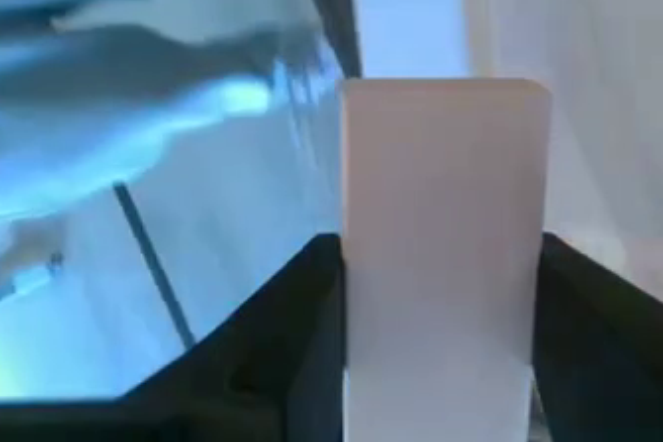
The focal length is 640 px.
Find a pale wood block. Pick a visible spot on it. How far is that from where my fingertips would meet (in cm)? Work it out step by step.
Where the fingertips would meet: pixel (441, 254), depth ≈ 10.9 cm
Pale wood block: pixel (442, 260), depth ≈ 8.9 cm
Ahead = object depth - fingertip depth = 8.9 - 10.9 = -2.0 cm
Right of the fingertips ≈ -0.2 cm
Down from the fingertips ≈ -0.2 cm
Total distance = √(ahead² + right² + down²) = √((-2.0)² + (-0.2)² + (-0.2)²) = 2.0 cm
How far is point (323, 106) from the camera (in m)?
0.334
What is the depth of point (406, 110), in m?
0.085
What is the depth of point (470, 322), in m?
0.091
